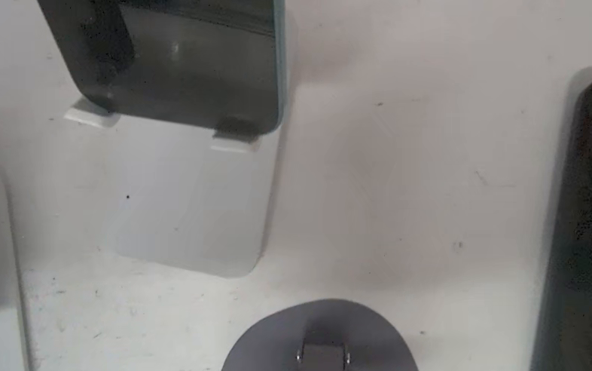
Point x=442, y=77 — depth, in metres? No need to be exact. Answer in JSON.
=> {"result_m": 0.22}
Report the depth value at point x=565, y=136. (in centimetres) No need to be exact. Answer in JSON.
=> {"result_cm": 21}
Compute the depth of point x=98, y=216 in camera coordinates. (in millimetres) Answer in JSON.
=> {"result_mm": 222}
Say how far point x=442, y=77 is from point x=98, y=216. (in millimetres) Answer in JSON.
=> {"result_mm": 158}
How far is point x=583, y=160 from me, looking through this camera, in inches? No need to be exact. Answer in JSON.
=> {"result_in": 8}
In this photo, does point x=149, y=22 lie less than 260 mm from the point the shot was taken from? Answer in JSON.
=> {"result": true}
